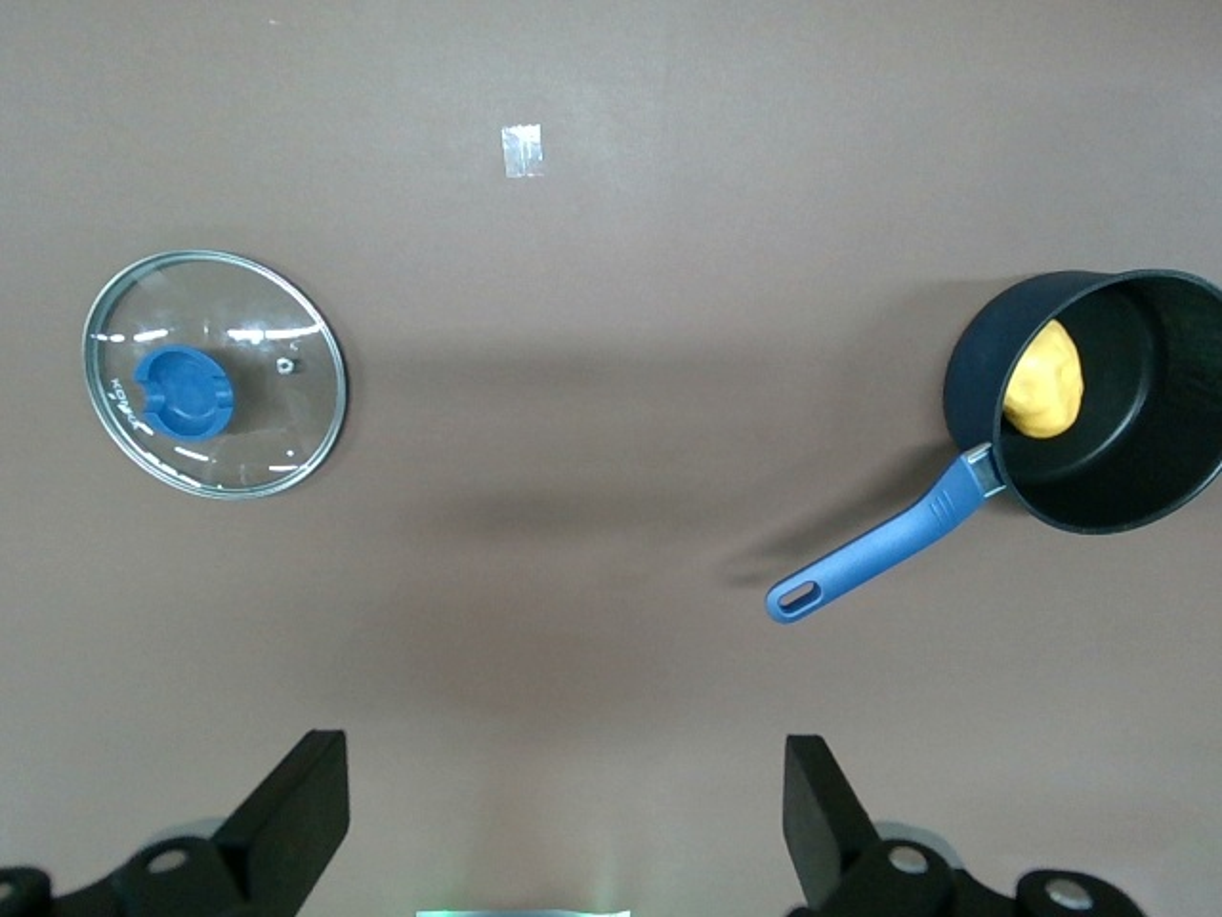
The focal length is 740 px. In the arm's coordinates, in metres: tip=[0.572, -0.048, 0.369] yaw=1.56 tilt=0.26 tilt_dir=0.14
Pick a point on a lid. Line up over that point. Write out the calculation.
Lid: pixel (214, 363)
Going straight down, the gripper lands at: (578, 372)
Error right in the image ≈ -0.221 m
Error up in the image ≈ 0.026 m
Image right, in the arm's axes = (cos(yaw), sin(yaw)) = (cos(1.56), sin(1.56)) = (0.011, 1.000)
Image up, in the arm's axes = (-sin(yaw), cos(yaw)) = (-1.000, 0.011)
Move = error right · image right + error up · image up = -0.221 · (0.011, 1.000) + 0.026 · (-1.000, 0.011) = (-0.028, -0.221) m
Goal = tip + move = (0.572, -0.048) + (-0.028, -0.221) = (0.544, -0.269) m
Length of the move = √((-0.028)² + (-0.221)²) = 0.223 m
Already lined up (within 0.02 m)? 0.223 ≥ 0.02, so no
